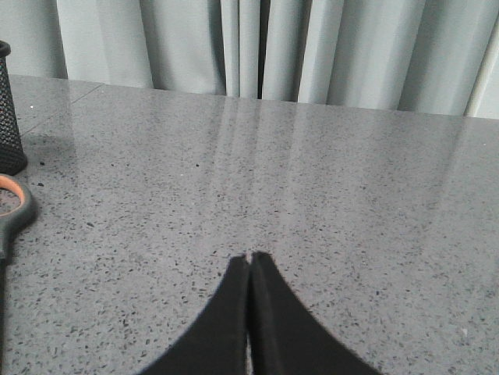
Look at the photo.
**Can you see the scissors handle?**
Yes

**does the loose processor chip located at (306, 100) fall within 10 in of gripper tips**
I can't spot any loose processor chip.

